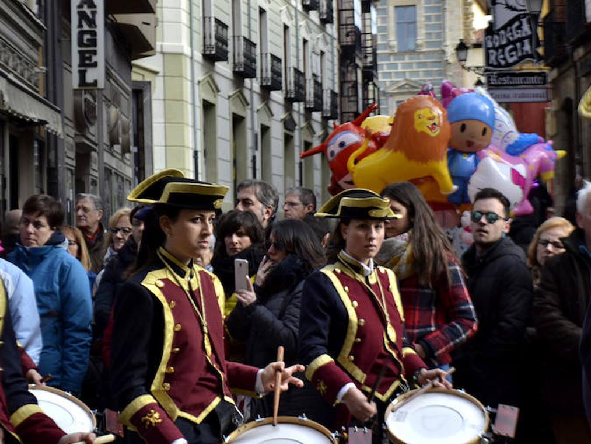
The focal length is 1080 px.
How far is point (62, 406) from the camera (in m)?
4.49
